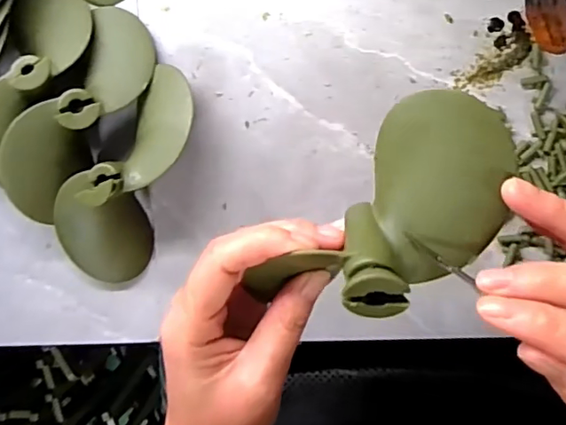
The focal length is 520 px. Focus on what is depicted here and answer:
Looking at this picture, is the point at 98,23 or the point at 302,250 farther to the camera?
the point at 98,23

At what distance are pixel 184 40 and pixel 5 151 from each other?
138 mm

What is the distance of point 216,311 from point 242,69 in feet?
0.579

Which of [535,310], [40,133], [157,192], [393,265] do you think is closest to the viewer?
[535,310]

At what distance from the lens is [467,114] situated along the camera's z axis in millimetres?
225

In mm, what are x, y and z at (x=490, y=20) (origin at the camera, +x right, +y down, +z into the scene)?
(135, -126, 333)

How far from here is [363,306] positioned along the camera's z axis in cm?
23.5

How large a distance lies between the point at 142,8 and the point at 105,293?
20.8cm

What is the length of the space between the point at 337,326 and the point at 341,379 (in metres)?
0.045

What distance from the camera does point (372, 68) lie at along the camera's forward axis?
345 mm

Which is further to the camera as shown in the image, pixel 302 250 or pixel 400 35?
pixel 400 35

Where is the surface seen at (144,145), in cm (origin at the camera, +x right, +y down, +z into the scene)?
(-9.1, -4.5, 33.7)

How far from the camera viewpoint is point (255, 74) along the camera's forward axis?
0.356 metres

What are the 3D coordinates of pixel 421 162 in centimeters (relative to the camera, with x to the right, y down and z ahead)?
(6.2, -2.3, 23.7)

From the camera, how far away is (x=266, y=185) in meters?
0.360

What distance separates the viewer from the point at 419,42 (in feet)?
1.116

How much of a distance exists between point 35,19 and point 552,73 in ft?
1.164

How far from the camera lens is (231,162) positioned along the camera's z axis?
365 millimetres

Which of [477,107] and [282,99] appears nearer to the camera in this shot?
[477,107]

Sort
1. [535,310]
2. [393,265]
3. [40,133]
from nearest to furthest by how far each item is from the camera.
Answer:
[535,310]
[393,265]
[40,133]

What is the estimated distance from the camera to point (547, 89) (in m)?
0.332

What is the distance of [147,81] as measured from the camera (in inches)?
13.69

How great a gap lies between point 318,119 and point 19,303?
0.862 feet
